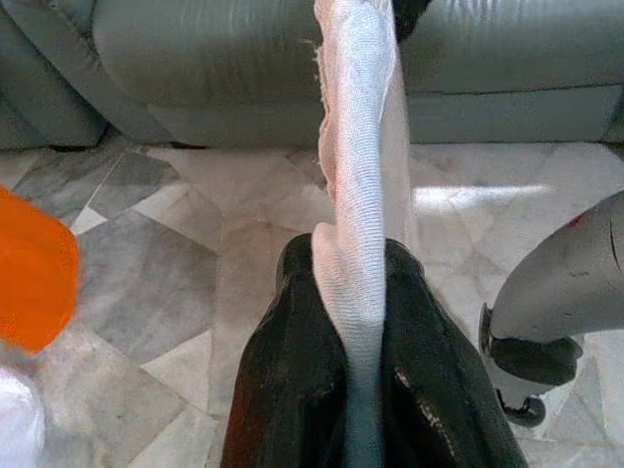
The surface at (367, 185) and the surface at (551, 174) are 1061mm apart.
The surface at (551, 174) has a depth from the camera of 958mm.
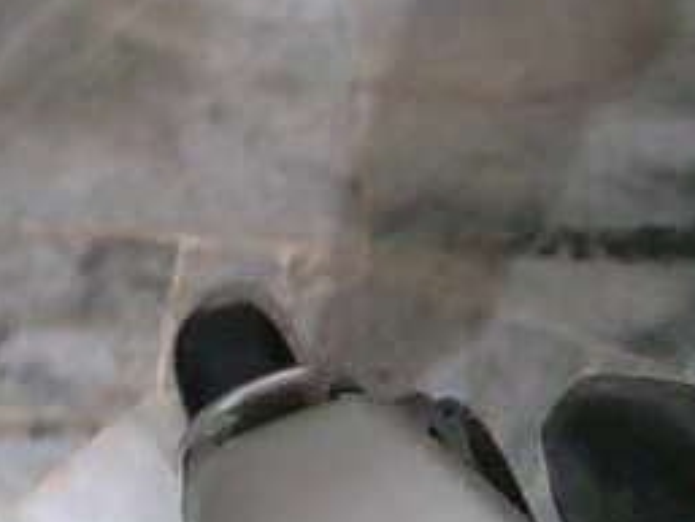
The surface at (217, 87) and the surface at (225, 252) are 94mm apart.
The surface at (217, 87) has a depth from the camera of 635mm.
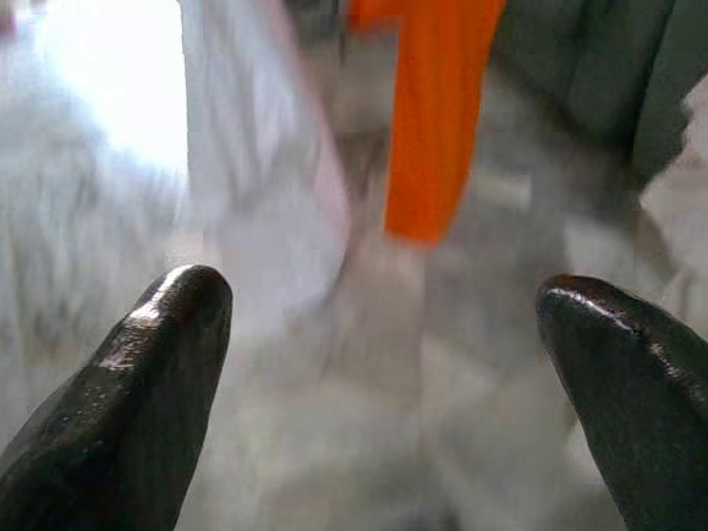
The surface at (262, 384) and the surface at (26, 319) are 551mm apart.
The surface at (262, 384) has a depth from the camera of 902mm.
